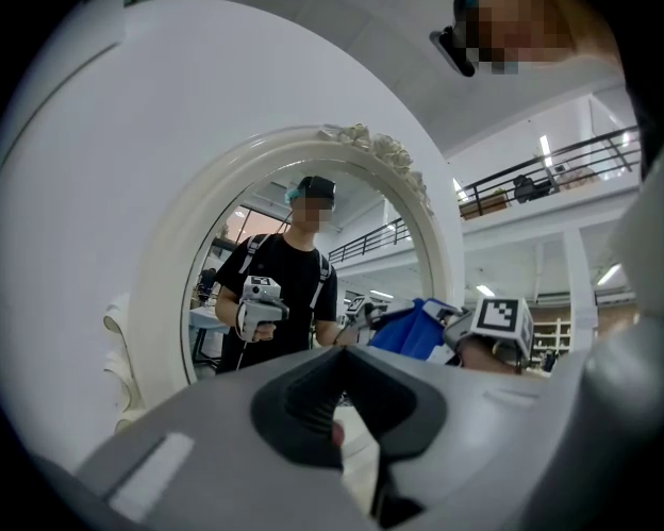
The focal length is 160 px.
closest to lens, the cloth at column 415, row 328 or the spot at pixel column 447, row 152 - The cloth at column 415, row 328.
